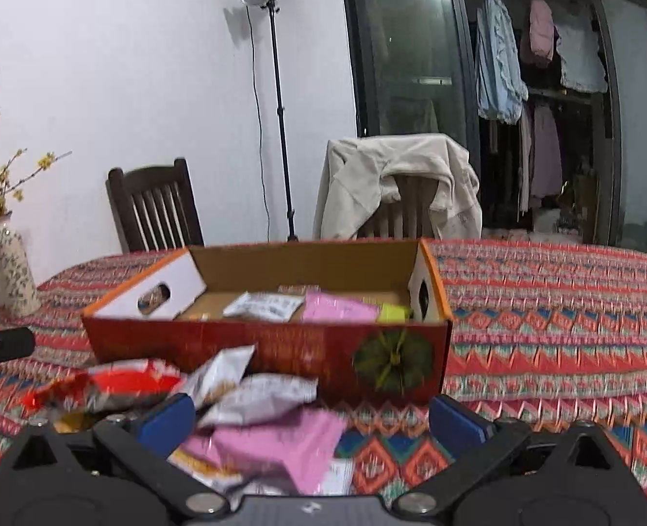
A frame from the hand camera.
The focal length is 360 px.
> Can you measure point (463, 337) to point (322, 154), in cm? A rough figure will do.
171 cm
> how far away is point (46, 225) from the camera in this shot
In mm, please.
677 mm
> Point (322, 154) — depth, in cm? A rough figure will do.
191 cm
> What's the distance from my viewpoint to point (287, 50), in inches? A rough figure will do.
67 in
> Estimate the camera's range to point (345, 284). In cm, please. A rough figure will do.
47 cm
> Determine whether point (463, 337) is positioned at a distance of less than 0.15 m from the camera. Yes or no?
No
